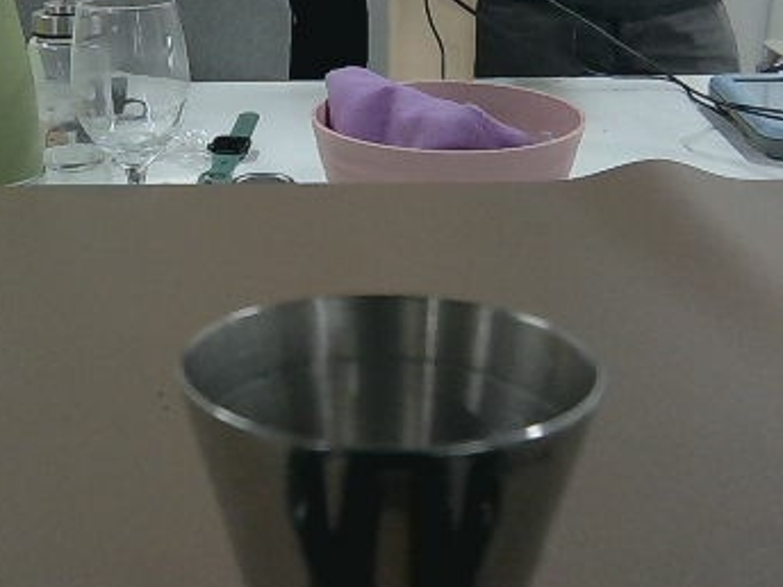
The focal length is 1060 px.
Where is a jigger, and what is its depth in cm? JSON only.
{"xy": [392, 494], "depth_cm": 17.0}
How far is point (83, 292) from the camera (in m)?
0.469
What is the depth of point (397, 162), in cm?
68.5
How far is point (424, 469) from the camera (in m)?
0.168
